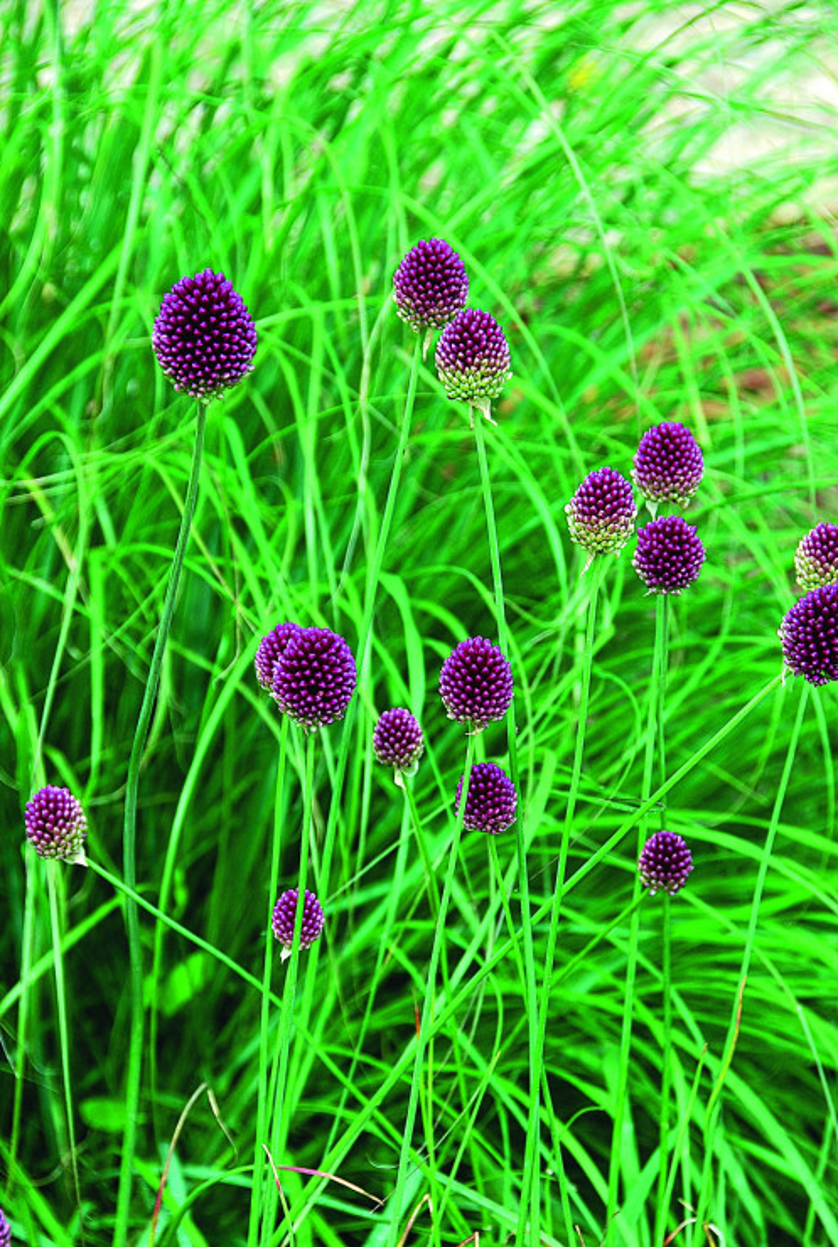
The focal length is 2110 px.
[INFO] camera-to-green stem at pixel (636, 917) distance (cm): 69
